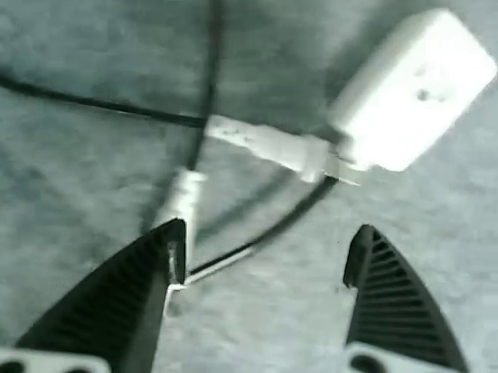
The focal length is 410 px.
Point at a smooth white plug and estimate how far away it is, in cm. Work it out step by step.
Location: (428, 70)
Edge pixels: (348, 161), (467, 28)
Size in pixels = sqrt((467 - 348)**2 + (161 - 28)**2) = 178 px
Physical size ~ 5.7 cm
Distance from the camera = focal length * physical size / size in pixels = 410 * 5.7 / 178 = 13.1 cm
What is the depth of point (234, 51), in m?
0.14
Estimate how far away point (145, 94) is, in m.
0.14
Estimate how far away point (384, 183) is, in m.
0.16
